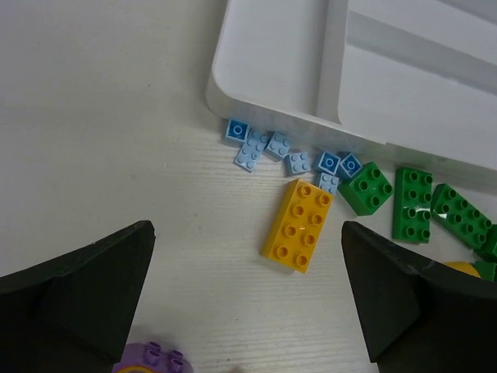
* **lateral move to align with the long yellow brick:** right 0.03 metres
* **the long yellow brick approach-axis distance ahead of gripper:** 0.05 metres
